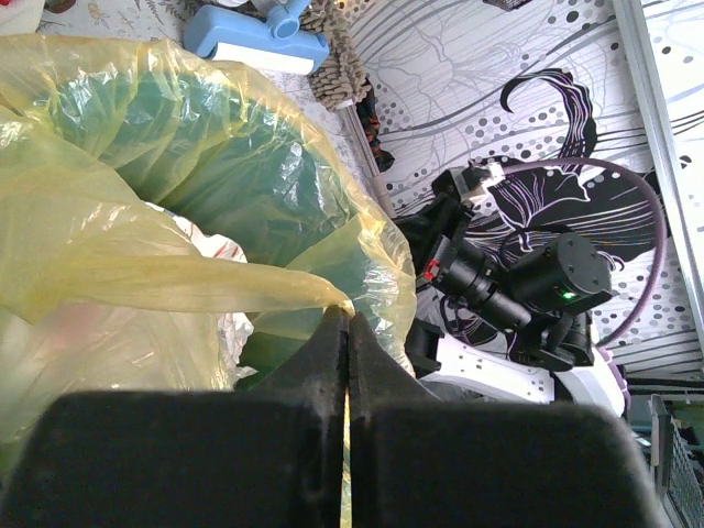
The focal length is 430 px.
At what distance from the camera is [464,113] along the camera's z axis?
777 millimetres

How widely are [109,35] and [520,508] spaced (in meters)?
0.590

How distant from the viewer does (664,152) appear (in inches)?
24.68

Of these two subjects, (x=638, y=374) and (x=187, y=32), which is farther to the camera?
(x=638, y=374)

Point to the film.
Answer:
[166, 253]

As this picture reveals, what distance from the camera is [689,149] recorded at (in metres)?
0.611

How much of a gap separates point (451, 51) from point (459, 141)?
0.156 meters

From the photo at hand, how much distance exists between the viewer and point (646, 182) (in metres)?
0.653

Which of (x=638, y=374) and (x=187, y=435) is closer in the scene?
(x=187, y=435)

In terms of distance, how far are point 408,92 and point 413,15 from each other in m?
0.131

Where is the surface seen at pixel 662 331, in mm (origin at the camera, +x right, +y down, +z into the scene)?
(521, 101, 707)

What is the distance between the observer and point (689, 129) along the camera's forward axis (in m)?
0.603

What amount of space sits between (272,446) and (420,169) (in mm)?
870

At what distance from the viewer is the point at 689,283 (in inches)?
26.06

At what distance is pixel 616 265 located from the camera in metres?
0.715

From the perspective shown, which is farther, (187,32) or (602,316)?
(602,316)

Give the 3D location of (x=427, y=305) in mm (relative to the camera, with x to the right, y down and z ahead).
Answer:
(165, 73, 931)

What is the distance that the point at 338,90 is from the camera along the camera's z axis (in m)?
0.719
